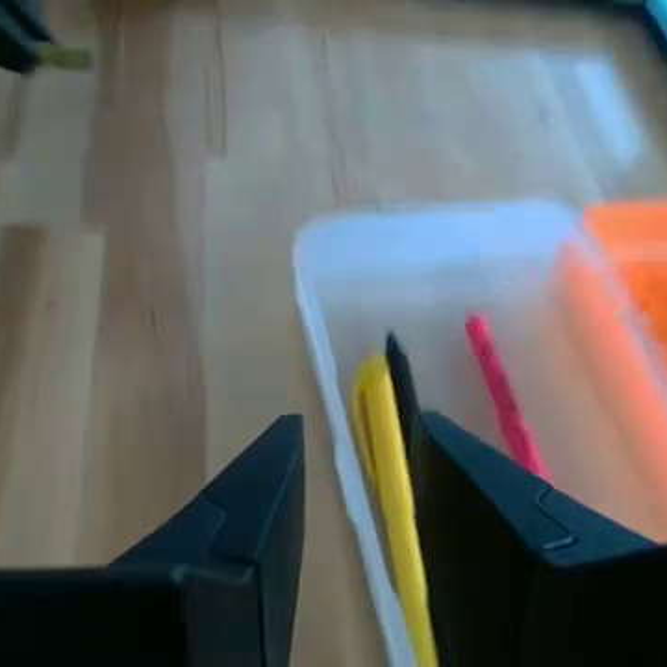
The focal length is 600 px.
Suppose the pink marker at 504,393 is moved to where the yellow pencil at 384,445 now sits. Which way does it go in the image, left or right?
Left.
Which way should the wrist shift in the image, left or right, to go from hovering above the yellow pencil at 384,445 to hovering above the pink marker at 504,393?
Right.
